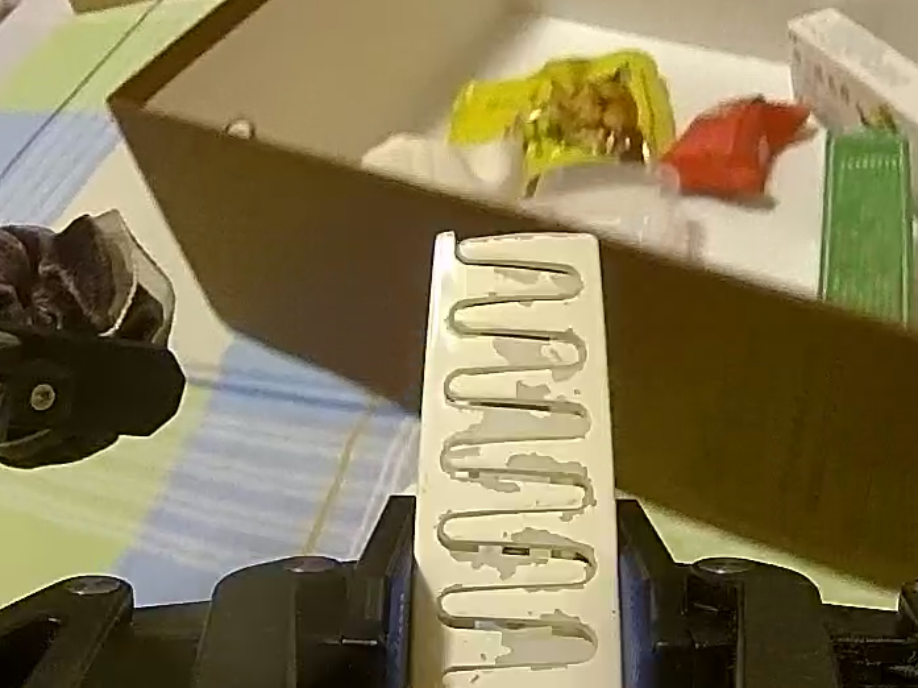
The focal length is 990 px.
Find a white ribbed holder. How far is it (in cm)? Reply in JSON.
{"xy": [518, 663], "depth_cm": 10.9}
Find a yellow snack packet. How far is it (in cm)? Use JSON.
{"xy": [577, 110], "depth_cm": 43.4}
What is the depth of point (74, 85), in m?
0.574
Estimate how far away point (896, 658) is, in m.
0.083
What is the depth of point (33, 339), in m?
0.162
